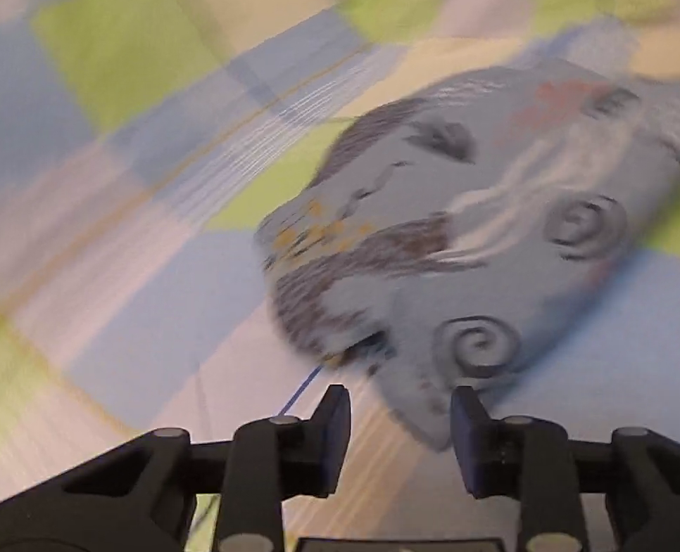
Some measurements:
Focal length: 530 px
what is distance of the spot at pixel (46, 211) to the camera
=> Roughly 39.1 centimetres.
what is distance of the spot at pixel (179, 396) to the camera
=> Roughly 27.1 centimetres.
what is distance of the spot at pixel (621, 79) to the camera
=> Roughly 31.2 centimetres.
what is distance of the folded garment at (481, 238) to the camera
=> Roughly 23.5 centimetres.
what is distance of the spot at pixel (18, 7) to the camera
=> Roughly 37.6 centimetres.
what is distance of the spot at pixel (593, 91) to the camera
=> Roughly 30.4 centimetres.
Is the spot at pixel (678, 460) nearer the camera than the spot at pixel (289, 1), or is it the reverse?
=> The spot at pixel (678, 460).
